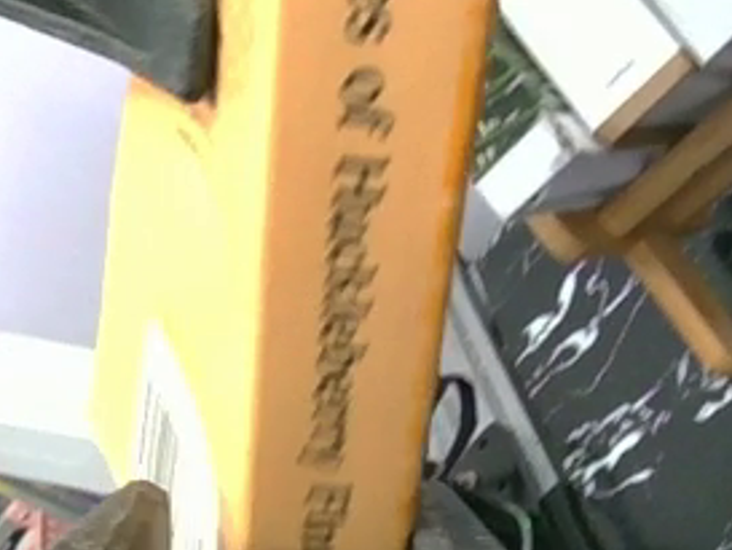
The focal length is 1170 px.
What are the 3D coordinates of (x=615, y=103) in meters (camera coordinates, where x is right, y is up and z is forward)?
(0.088, 0.060, 0.417)

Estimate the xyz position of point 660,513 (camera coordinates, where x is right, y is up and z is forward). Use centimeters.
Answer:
(12.9, -10.5, 50.5)

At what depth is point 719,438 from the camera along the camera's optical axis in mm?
499

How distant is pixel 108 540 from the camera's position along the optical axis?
11.7 centimetres

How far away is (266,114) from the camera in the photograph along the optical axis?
0.111 meters

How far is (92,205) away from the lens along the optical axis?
773 mm

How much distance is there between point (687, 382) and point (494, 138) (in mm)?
176

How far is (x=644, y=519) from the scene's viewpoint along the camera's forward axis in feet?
1.681

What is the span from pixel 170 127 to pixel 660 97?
0.271m

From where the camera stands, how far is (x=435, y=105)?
0.111 m

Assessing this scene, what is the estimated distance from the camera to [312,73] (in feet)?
0.360

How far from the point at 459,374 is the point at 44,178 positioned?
29.7cm

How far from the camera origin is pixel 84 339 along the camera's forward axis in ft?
2.675

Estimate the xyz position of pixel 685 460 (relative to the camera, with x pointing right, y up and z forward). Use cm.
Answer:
(14.0, -8.2, 51.0)

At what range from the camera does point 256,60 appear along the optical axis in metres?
0.114
